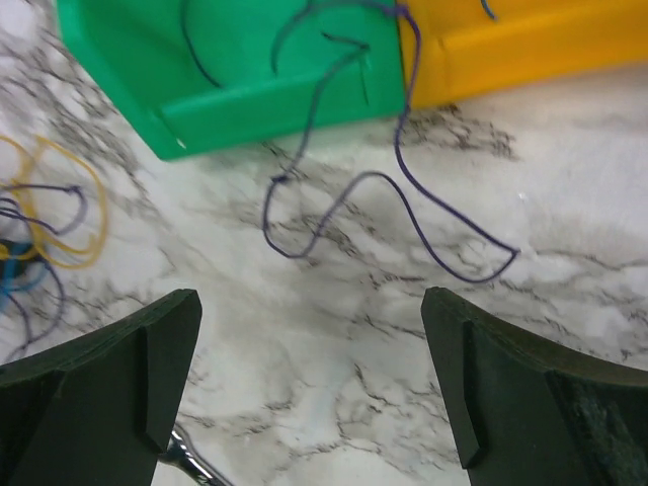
[INFO] forward reach from the gripper tips to the green plastic bin at (129, 43): 9.3 cm
[INFO] the green plastic bin at (129, 43) sideways distance from gripper: Left 7.7 cm
